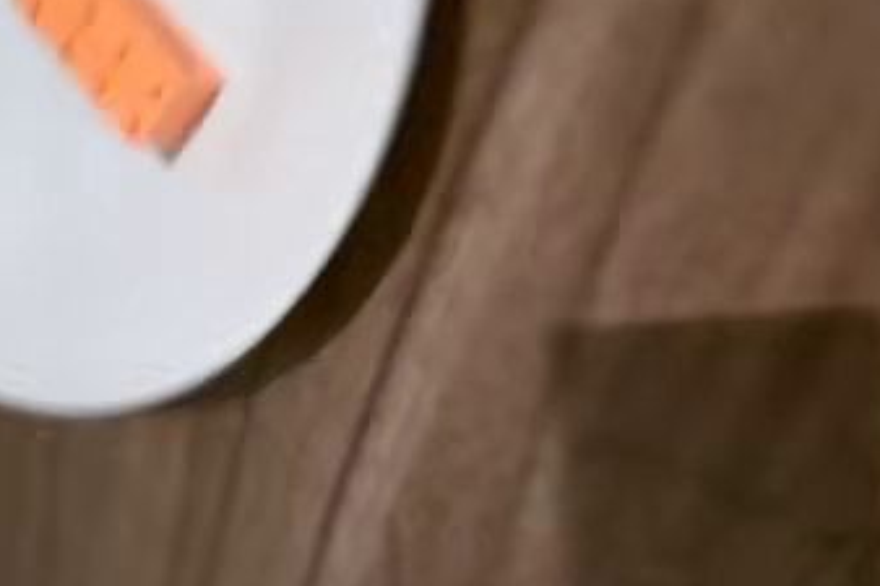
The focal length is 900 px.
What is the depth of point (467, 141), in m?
0.161
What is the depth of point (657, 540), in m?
0.163
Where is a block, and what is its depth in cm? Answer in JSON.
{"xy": [118, 42], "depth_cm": 16.3}
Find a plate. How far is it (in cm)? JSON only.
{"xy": [282, 186], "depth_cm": 15.7}
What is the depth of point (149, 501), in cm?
22.2
